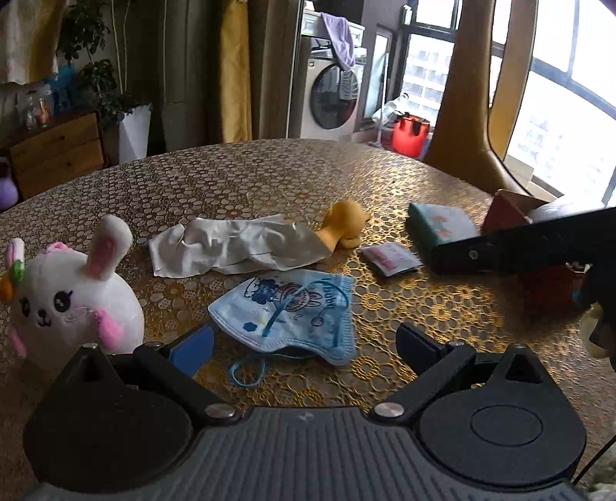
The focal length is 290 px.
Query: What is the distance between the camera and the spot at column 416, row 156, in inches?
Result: 88.8 in
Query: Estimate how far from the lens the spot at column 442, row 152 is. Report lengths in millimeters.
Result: 754 mm
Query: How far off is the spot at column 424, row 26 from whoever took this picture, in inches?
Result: 71.8 in
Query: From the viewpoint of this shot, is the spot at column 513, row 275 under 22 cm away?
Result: No
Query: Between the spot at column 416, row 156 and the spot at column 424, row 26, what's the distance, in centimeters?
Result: 130.2 cm
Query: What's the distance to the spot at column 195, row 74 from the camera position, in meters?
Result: 1.229 m
